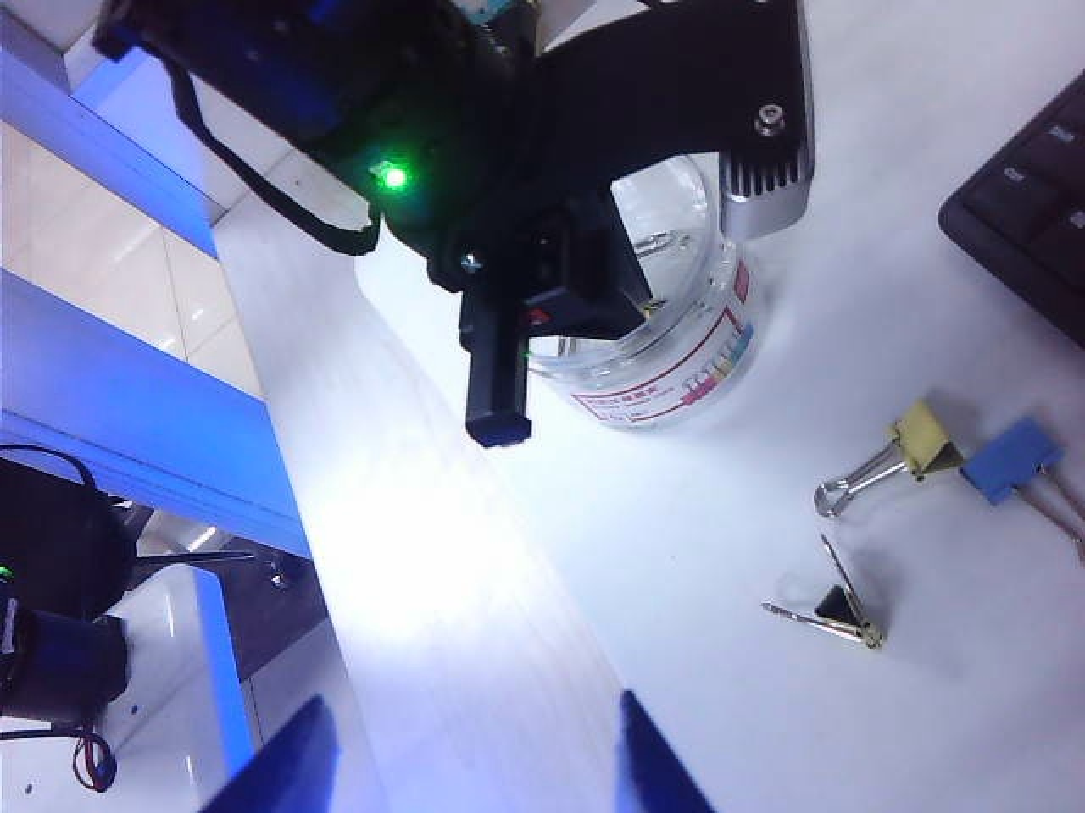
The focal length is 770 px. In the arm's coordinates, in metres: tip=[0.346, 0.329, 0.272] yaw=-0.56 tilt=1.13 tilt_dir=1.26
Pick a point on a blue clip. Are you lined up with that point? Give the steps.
Blue clip: pixel (1014, 463)
Where the gripper would land if lowered vertically: (804, 795)
Gap right in the picture ~ 0.080 m
Gap up in the picture ~ 0.091 m
Picture right, in the arm's axes = (cos(yaw), sin(yaw)) = (cos(-0.56), sin(-0.56)) = (0.847, -0.531)
Picture up, in the arm's axes = (-sin(yaw), cos(yaw)) = (0.531, 0.847)
Move = gap right * picture right + gap up * picture up = 0.080 * (0.847, -0.531) + 0.091 * (0.531, 0.847) = (0.116, 0.035) m
Target = tip + move = (0.346, 0.329) + (0.116, 0.035) = (0.462, 0.364) m
Length of the move = sqrt(0.116**2 + 0.035**2) = 0.121 m
Lined up (within 0.02 m)? 0.121 >= 0.02, so no
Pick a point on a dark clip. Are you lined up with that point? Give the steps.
Dark clip: pixel (838, 607)
Where the gripper would land if lowered vertically: (804, 795)
Gap right in the picture ~ 0.023 m
Gap up in the picture ~ 0.050 m
Picture right, in the arm's axes = (cos(yaw), sin(yaw)) = (cos(-0.56), sin(-0.56)) = (0.847, -0.531)
Picture up, in the arm's axes = (-sin(yaw), cos(yaw)) = (0.531, 0.847)
Move = gap right * picture right + gap up * picture up = 0.023 * (0.847, -0.531) + 0.050 * (0.531, 0.847) = (0.046, 0.030) m
Target = tip + move = (0.346, 0.329) + (0.046, 0.030) = (0.392, 0.359) m
Length of the move = sqrt(0.046**2 + 0.030**2) = 0.055 m
Lined up (within 0.02 m)? 0.055 >= 0.02, so no
